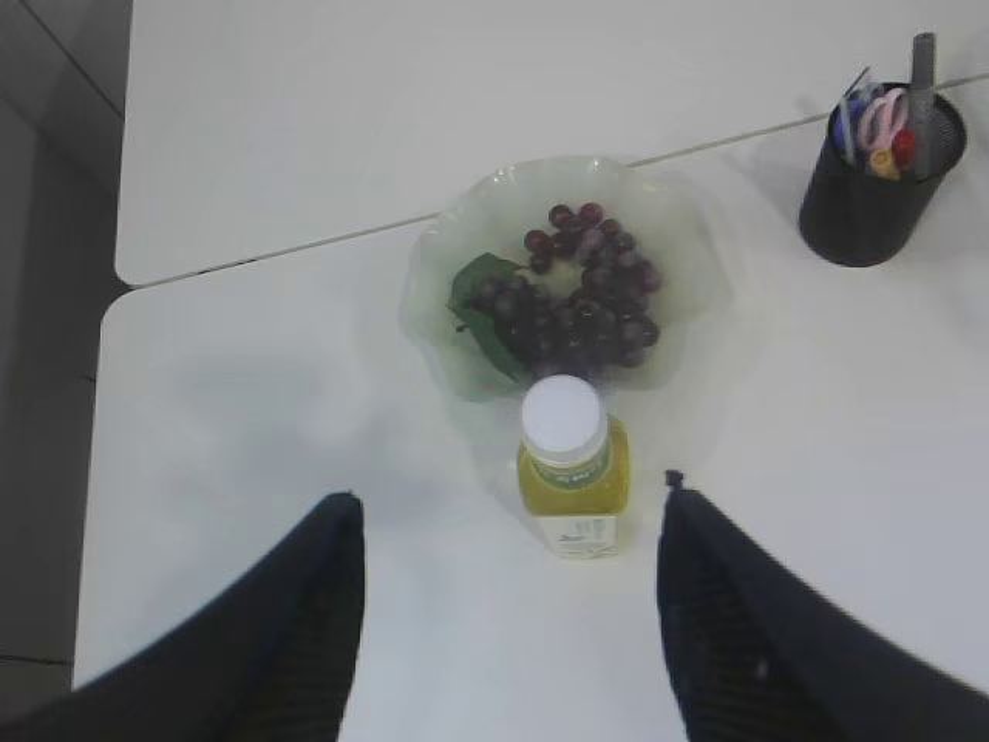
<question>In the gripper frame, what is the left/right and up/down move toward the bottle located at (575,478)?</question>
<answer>Right 3.5 centimetres / down 12.0 centimetres</answer>
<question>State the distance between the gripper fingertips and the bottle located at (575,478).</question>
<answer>Around 25.5 centimetres</answer>
